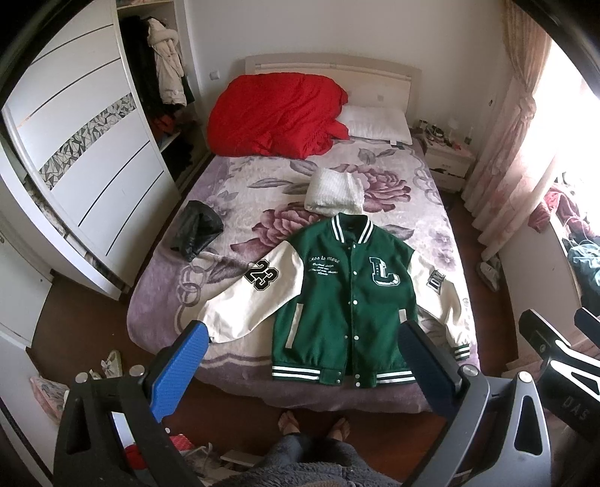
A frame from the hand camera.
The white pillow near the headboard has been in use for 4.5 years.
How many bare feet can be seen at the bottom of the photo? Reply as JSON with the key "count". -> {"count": 2}
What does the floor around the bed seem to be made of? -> Dark reddish-brown wood.
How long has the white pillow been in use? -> 4.5 years.
Depth reading at the open wardrobe located at (x=165, y=109)? Use a full sentence. -> The open wardrobe located at (x=165, y=109) is at a depth of 1322 millimetres.
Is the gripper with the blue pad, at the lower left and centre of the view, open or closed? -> It is open.
